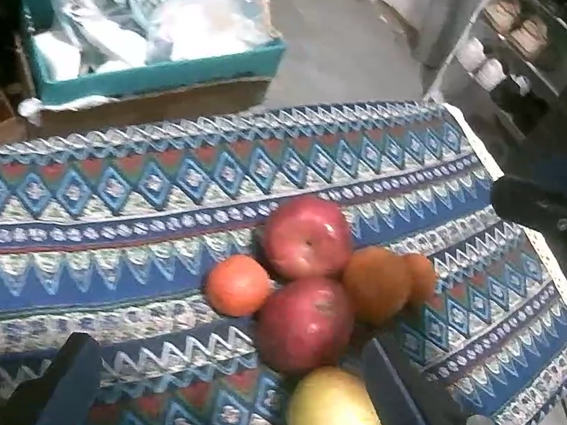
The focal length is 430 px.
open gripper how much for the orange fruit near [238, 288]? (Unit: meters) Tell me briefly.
For the orange fruit near [238, 288], the width is 0.046 meters.
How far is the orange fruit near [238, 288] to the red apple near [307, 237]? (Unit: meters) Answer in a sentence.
The orange fruit near [238, 288] and the red apple near [307, 237] are 0.067 meters apart.
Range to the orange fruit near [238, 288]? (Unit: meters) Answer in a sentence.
As far as I can tell, the orange fruit near [238, 288] is 0.303 meters from the camera.
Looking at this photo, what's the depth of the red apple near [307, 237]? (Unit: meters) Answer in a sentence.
The scene depth at the red apple near [307, 237] is 0.322 meters.
